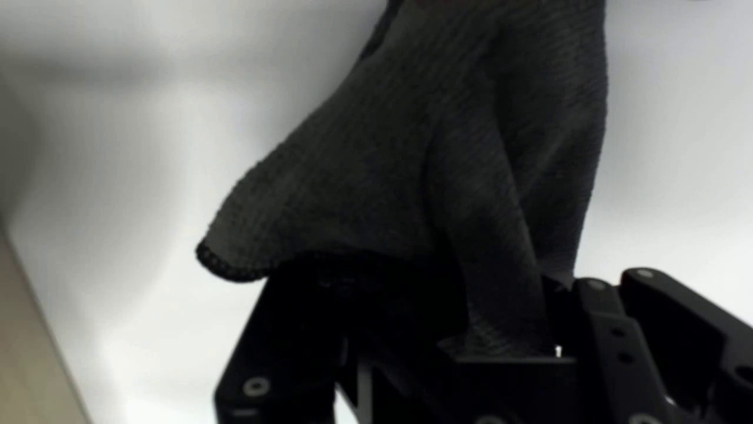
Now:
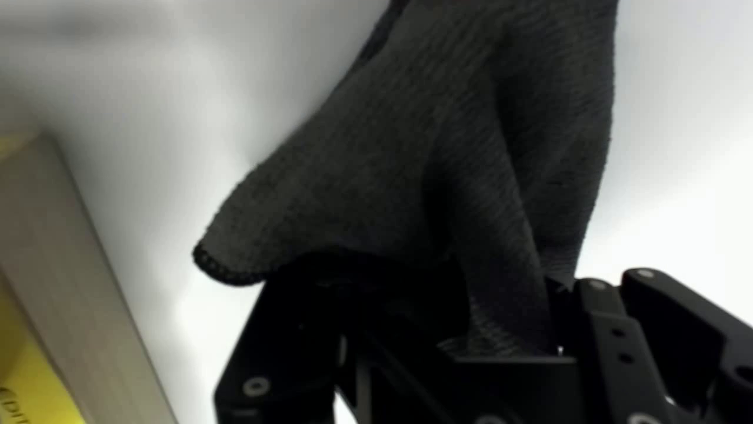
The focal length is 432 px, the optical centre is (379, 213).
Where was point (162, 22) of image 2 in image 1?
[75, 34]
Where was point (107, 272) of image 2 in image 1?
[21, 268]
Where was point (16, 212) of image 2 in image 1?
out of view
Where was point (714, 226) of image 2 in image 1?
[641, 250]
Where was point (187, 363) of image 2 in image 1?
[104, 365]
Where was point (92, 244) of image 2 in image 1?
[6, 239]
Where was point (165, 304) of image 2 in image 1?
[80, 303]
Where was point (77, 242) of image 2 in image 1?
out of view
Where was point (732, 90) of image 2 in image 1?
[642, 115]
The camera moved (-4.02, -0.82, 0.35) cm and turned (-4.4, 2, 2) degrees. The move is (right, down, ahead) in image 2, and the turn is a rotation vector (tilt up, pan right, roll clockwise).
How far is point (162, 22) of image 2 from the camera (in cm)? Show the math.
Same point in image 1: (75, 34)
Lens distortion: small
With the camera's turn undone = (75, 34) rotated by (4.4, -2, -2) degrees = (33, 0)
Parallax in x = 33 - 162 = -129 px
Pixels from centre = 33 - 379 = -346 px
Depth = (focal length · move right - pixels from centre · move ahead) / parallax = (432 · (-4.02) - (-346) · 0.35) / (-129) = (-1736.64 - (-121.1)) / (-129) = -1615.54 / (-129) = 12.5 cm
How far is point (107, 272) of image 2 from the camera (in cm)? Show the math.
Same point in image 1: (21, 268)
Lens distortion: small
With the camera's turn undone = (21, 268) rotated by (4.4, -2, -2) degrees = (-1, 249)
Parallax in x = -1 - 107 = -108 px
Pixels from centre = -1 - 379 = -380 px
Depth = (focal length · move right - pixels from centre · move ahead) / parallax = (432 · (-4.02) - (-380) · 0.35) / (-108) = (-1736.64 - (-133)) / (-108) = -1603.64 / (-108) = 14.8 cm
